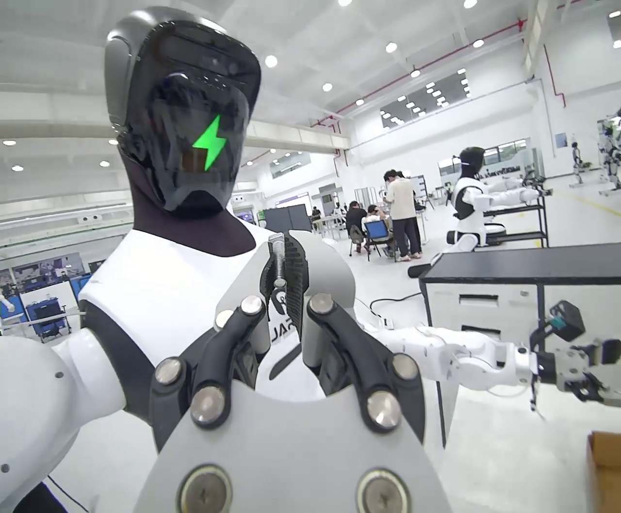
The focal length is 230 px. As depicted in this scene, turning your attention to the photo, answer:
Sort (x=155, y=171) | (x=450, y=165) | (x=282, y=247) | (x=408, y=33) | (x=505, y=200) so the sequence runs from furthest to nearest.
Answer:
(x=450, y=165) > (x=408, y=33) > (x=505, y=200) > (x=155, y=171) > (x=282, y=247)

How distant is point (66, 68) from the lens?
2671 millimetres

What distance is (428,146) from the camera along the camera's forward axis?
552.8 cm

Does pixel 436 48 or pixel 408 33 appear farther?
pixel 436 48

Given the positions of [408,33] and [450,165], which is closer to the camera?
[408,33]

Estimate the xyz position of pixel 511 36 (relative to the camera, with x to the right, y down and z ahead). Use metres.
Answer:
(4.254, -4.179, 3.933)

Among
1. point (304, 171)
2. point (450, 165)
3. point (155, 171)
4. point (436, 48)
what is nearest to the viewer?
point (155, 171)

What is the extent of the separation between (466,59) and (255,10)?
4.542 m

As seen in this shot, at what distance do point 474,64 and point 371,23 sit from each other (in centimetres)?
299.9

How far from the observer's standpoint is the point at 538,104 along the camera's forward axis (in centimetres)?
408.4

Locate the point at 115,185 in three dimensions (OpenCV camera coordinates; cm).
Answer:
(-369.2, -129.2, 468.9)

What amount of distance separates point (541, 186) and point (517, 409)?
1.743m

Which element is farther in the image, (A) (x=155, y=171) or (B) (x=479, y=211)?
(B) (x=479, y=211)

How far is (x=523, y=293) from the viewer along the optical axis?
2.219 feet

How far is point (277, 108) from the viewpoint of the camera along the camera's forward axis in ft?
17.079

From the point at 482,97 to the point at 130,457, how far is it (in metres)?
7.663

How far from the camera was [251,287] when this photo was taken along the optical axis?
0.098 m

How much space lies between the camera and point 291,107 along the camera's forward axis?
5.297 meters

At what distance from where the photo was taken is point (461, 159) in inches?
66.38

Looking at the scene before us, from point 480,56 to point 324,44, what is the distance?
12.169ft

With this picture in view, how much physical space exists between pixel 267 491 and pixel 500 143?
22.365 ft

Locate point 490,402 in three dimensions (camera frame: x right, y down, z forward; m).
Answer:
(0.468, 0.371, 0.516)

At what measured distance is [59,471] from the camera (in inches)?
52.23
